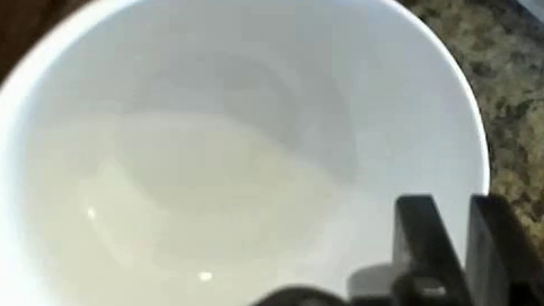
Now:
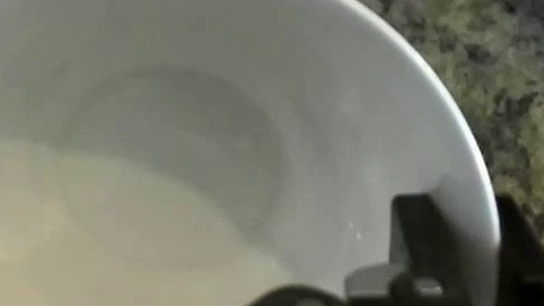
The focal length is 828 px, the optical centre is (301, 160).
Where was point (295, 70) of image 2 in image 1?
[332, 93]
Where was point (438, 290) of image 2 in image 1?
on the gripper
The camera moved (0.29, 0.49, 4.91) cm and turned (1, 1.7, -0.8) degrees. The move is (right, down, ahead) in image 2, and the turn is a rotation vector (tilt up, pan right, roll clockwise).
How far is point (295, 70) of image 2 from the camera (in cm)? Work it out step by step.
In image 1: (332, 93)
Lens distortion: small
Corrected for the turn = (332, 93) rotated by (-1, -1.7, 0.8) degrees = (308, 108)
Shift in y = 108 - 70 = 38 px
Pixels from centre = 108 - 160 = -52 px
Depth = (focal length × move down - pixels from centre × move ahead) / shift = (828 × 0.49 - (-52) × 4.91) / 38 = (405.72 - (-255.32)) / 38 = 661.04 / 38 = 17.4 cm
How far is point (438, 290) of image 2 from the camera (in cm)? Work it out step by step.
In image 1: it moves with the camera, so can't triangulate
Estimated depth ≈ 12.6 cm
